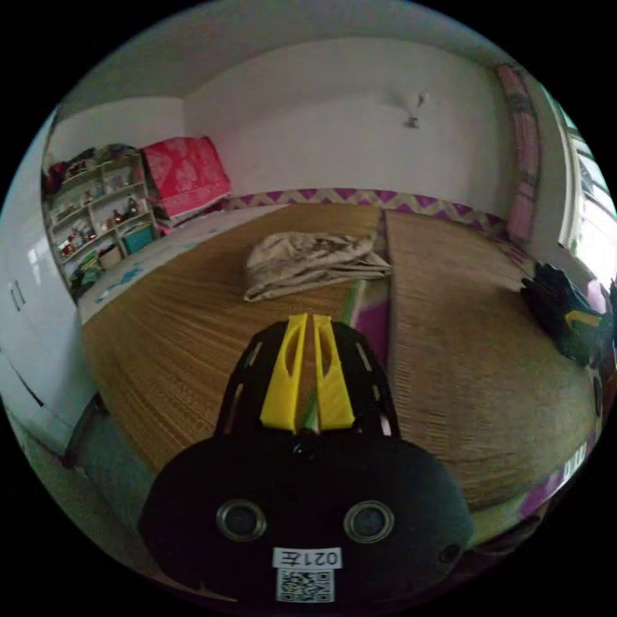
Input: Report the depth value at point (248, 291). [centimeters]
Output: 41.7
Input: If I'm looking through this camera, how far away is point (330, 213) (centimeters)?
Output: 131.7
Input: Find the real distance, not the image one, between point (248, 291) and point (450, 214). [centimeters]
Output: 213.2
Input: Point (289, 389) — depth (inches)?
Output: 2.9
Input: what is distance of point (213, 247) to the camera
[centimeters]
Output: 89.0
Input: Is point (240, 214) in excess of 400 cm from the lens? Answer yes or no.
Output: No.
